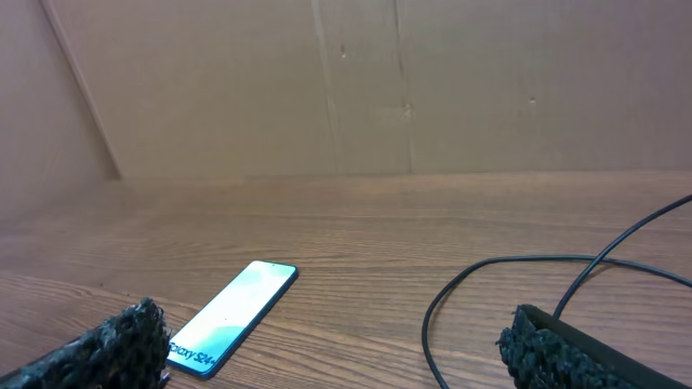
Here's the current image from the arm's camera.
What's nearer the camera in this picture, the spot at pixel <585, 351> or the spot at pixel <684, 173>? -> spot at pixel <585, 351>
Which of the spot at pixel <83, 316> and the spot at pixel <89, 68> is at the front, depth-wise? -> spot at pixel <83, 316>
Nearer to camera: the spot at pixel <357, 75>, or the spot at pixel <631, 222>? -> spot at pixel <631, 222>
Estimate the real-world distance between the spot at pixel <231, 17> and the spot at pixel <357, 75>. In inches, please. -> 10.5
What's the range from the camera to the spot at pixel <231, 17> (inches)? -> 25.6
